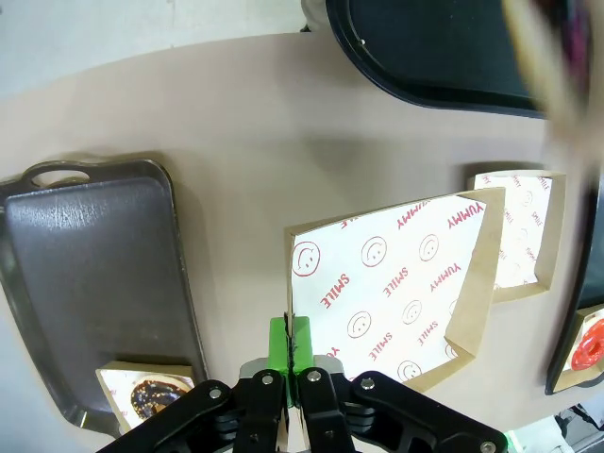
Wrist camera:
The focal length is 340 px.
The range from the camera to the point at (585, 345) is 35.0 cm.
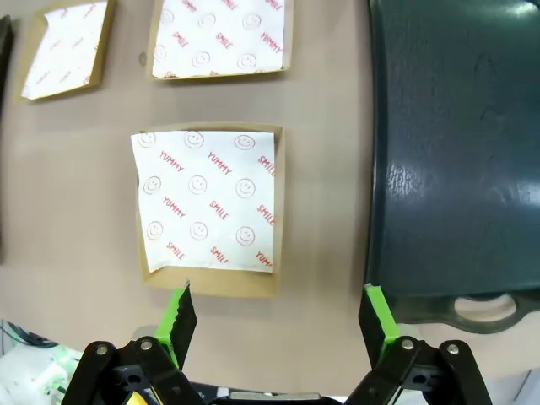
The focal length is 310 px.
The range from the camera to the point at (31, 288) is 32.6 cm.
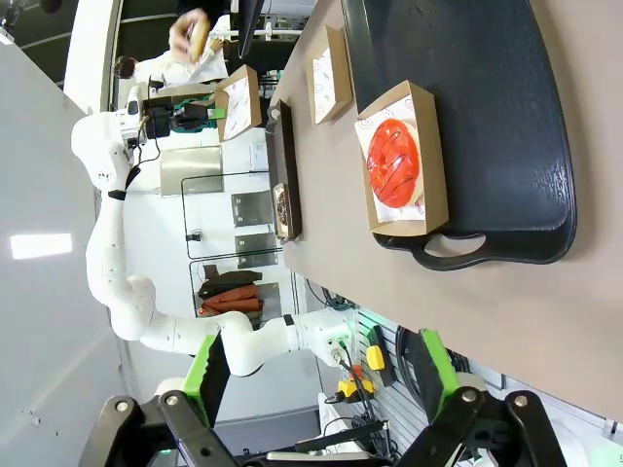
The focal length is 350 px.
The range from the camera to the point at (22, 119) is 184.3 cm.
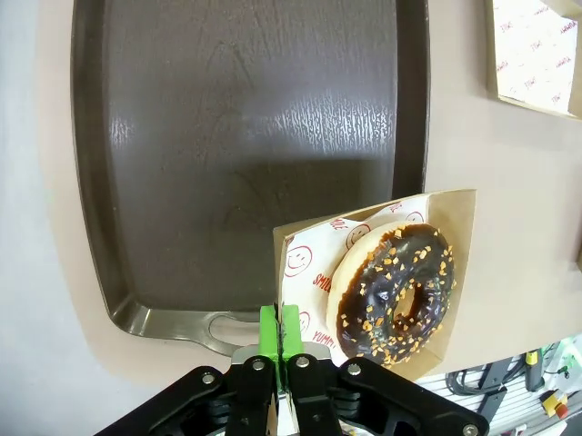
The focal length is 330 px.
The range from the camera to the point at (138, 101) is 24.1 cm.
